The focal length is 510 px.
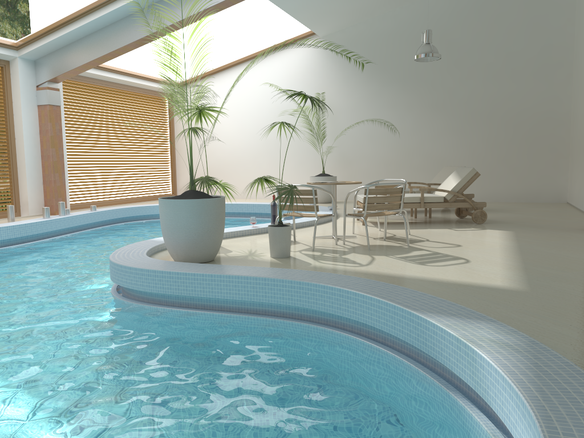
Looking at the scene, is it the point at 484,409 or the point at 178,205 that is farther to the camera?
the point at 178,205

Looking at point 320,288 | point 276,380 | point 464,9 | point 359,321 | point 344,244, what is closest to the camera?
point 276,380

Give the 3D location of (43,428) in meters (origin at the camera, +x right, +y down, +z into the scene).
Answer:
(-1.17, 0.99, 2.39)

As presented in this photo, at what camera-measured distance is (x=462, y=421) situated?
94.1 inches

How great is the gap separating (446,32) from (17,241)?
9.94m

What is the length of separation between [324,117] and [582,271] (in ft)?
30.7

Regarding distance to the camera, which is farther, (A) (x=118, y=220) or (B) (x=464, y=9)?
(B) (x=464, y=9)

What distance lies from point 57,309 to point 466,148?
9.97 metres

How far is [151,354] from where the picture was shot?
3.30 metres

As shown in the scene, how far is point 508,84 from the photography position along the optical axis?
11.4 m

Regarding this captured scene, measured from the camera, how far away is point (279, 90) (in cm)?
1342

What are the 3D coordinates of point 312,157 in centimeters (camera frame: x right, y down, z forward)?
(53, -161, 1328)

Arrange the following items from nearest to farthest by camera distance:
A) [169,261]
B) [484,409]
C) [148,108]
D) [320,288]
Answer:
1. [484,409]
2. [320,288]
3. [169,261]
4. [148,108]

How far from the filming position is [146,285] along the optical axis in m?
4.41

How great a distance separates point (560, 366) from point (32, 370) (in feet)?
9.46

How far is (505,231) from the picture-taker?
6.85 metres

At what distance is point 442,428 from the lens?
7.65 feet

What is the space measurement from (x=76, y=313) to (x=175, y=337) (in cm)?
117

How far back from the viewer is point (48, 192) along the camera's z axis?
10.2m

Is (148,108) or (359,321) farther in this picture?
(148,108)

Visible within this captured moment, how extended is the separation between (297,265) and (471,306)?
6.07 feet

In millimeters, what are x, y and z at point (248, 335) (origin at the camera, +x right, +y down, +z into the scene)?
(-310, 836, 3642)

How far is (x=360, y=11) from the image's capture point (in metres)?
11.7
